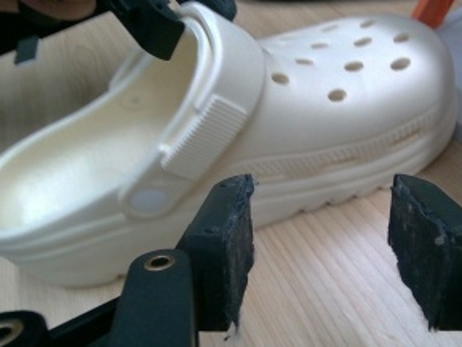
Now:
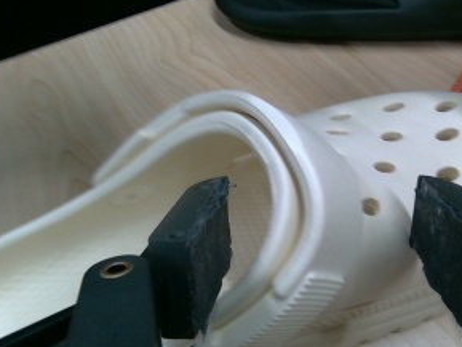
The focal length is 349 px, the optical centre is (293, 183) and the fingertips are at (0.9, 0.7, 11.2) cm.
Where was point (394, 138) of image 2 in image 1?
[320, 46]
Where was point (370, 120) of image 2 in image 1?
[307, 38]
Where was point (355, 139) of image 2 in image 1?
[292, 49]
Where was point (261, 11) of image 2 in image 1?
out of view
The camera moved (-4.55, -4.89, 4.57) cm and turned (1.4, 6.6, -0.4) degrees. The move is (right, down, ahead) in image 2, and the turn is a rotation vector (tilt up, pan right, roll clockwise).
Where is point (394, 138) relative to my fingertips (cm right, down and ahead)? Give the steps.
Same point in image 1: (320, 46)
Lens distortion: small
Without the rotation = (320, 46) rotated by (-1.4, -6.6, 0.4) degrees = (281, 56)
Disparity in x = 281 − 394 = -113 px
Pixels from centre = 281 − 293 = -12 px
Depth = (focal length × move right − pixels from centre × move ahead) ÷ disparity = (349 × (-4.55) − (-12) × 4.57) ÷ (-113) = (-1587.95 − (-54.84)) ÷ (-113) = -1533.11 ÷ (-113) = 13.6 cm
Right of the camera = (x − centre x) × depth ÷ focal length = (394 − 293) × 13.6 ÷ 349 = 3.9 cm
Down from the camera = (y − centre y) × depth ÷ focal length = (138 − 183) × 13.6 ÷ 349 = -1.8 cm
Offset = (right, down, depth) − fingertips = (3.9, -1.8, 13.6) − (0.9, 0.7, 11.2) = (3.0, -2.5, 2.4) cm
If I closed now, would that point be between the fingertips? no
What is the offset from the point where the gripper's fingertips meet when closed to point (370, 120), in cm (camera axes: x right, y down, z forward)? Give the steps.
Same point in image 1: (307, 38)
Lens distortion: small
Without the rotation = (307, 38) rotated by (-1.4, -6.6, 0.4) degrees = (268, 48)
Disparity in x = 268 − 370 = -102 px
Pixels from centre = 268 − 293 = -25 px
Depth = (focal length × move right − pixels from centre × move ahead) ÷ disparity = (349 × (-4.55) − (-25) × 4.57) ÷ (-102) = (-1587.95 − (-114.25)) ÷ (-102) = -1473.7 ÷ (-102) = 14.4 cm
Right of the camera = (x − centre x) × depth ÷ focal length = (370 − 293) × 14.4 ÷ 349 = 3.2 cm
Down from the camera = (y − centre y) × depth ÷ focal length = (120 − 183) × 14.4 ÷ 349 = -2.6 cm
Offset = (right, down, depth) − fingertips = (3.2, -2.6, 14.4) − (0.9, 0.7, 11.2) = (2.3, -3.3, 3.2) cm
If I closed now, would that point be between the fingertips? no
